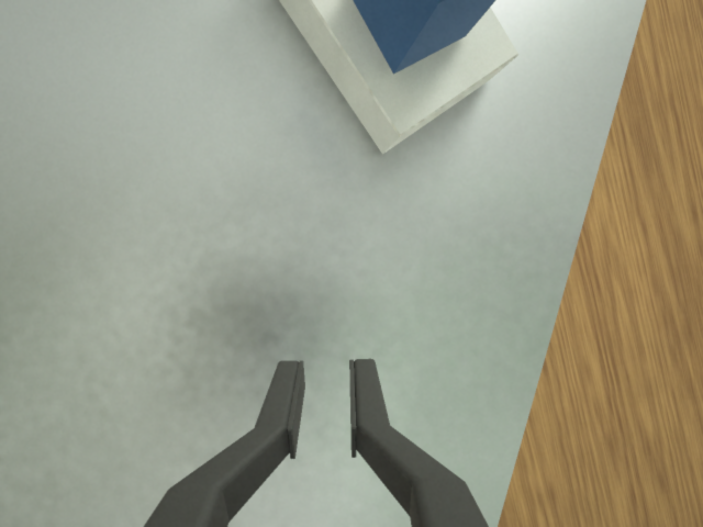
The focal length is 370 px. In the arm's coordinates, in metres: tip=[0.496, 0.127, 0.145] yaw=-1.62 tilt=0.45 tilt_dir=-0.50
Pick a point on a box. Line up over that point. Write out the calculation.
Box: pixel (406, 88)
Where the gripper would land: (309, 340)
Error right in the picture ≈ 0.043 m
Error up in the picture ≈ 0.113 m
Picture right, in the arm's axes = (cos(yaw), sin(yaw)) = (cos(-1.62), sin(-1.62)) = (-0.049, -0.999)
Picture up, in the arm's axes = (-sin(yaw), cos(yaw)) = (0.999, -0.049)
Move = error right * picture right + error up * picture up = 0.043 * (-0.049, -0.999) + 0.113 * (0.999, -0.049) = (0.111, -0.048) m
Goal = tip + move = (0.496, 0.127) + (0.111, -0.048) = (0.607, 0.079) m
Length of the move = sqrt(0.111^2 + (-0.048)^2) = 0.121 m
Already lined up (within 0.02 m)? 0.121 >= 0.02, so no
